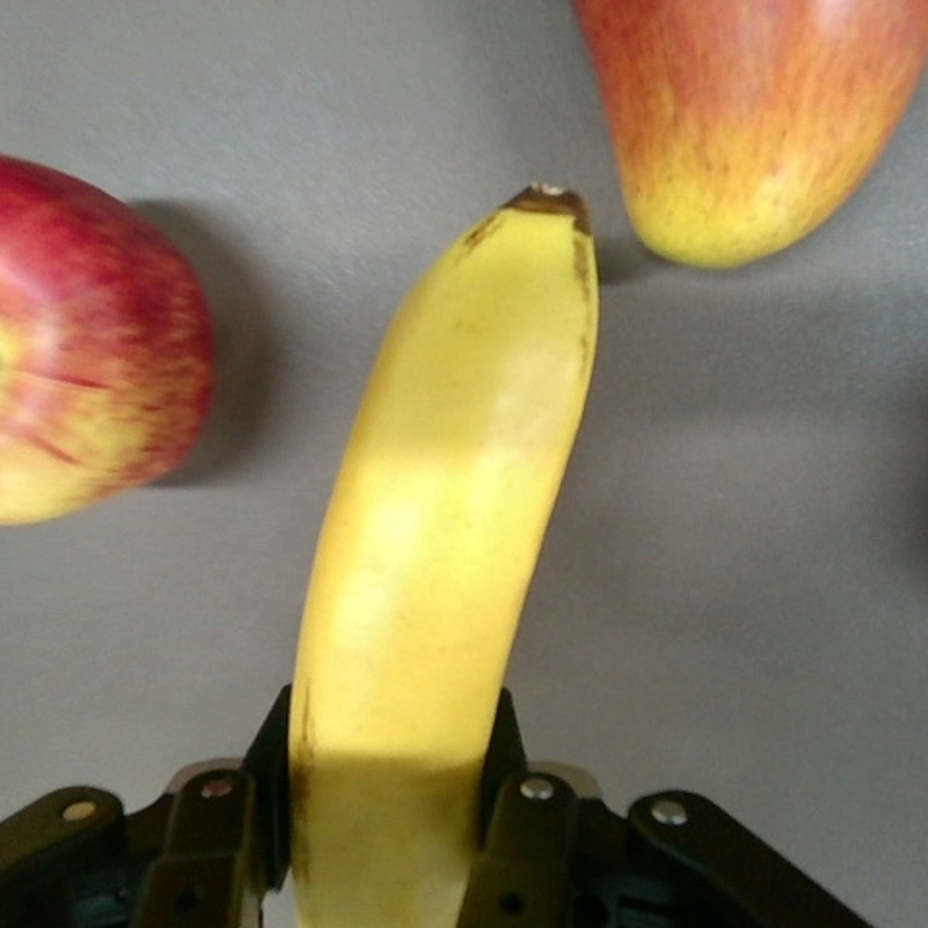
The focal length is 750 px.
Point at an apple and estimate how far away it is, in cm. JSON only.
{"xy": [0, 337], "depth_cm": 13.1}
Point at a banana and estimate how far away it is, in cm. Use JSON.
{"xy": [435, 542], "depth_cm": 12.4}
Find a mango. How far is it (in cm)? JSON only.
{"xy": [754, 109], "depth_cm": 13.0}
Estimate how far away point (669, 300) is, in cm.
18.1
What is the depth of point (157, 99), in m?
0.180
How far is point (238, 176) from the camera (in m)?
0.182
